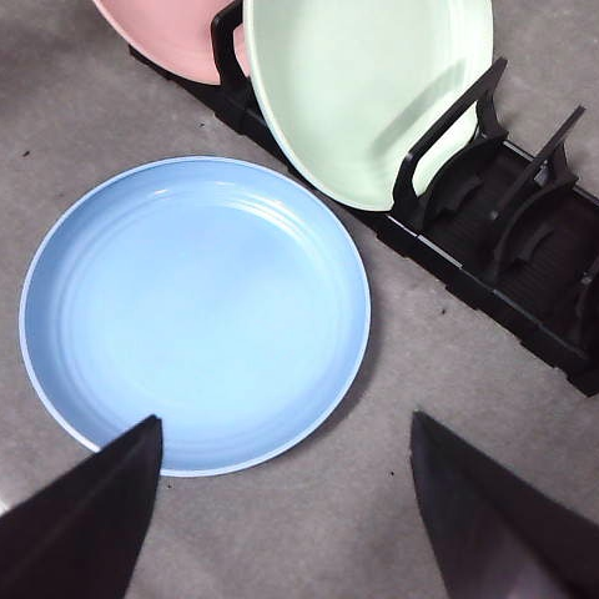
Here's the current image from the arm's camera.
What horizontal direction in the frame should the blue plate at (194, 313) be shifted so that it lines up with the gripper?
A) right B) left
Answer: A)
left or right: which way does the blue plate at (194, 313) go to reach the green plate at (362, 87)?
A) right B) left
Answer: A)
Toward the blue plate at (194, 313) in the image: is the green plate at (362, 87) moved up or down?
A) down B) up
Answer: A)
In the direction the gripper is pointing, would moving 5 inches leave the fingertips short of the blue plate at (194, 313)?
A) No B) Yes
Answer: B)
